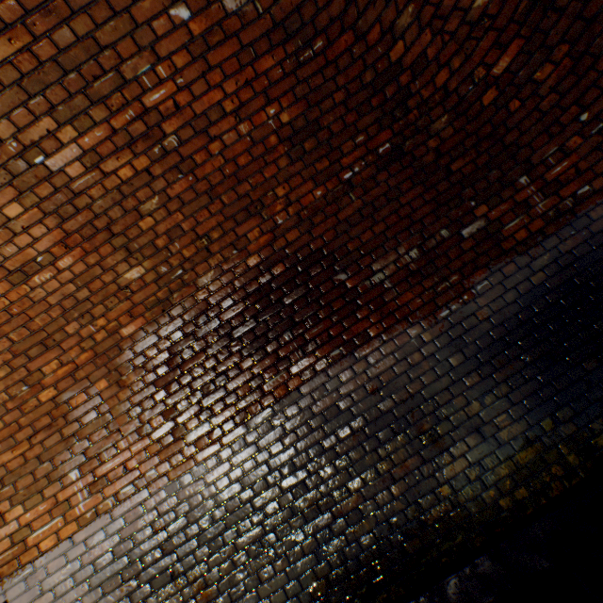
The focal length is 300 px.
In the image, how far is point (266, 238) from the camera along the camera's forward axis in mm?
2707

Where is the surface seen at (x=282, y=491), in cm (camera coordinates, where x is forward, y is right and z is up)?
(248, -16, -156)

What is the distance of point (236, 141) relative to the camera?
2.44m

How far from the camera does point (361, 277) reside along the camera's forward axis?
106 inches

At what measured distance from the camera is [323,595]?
90.3 inches

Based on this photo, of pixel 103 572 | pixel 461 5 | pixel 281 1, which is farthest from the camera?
pixel 103 572

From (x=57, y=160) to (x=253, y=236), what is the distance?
148 cm

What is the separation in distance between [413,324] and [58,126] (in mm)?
2999

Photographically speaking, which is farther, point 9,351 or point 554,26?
point 9,351

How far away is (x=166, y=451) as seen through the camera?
105 inches

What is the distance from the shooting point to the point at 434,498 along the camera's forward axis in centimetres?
232

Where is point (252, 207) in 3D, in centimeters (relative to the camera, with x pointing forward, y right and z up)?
(264, -43, 82)

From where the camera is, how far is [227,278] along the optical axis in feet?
8.95

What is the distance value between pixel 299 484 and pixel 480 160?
3.22 metres

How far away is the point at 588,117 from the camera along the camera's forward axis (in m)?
2.33

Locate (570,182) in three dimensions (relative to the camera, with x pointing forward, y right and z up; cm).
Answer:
(252, 225, 100)

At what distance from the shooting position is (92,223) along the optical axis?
241 cm

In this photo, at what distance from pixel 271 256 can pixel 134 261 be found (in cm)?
118

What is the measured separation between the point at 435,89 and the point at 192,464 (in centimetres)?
386

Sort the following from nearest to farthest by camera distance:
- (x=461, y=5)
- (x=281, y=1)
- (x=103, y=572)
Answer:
1. (x=281, y=1)
2. (x=461, y=5)
3. (x=103, y=572)

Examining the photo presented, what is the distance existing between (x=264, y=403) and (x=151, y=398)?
1.04m
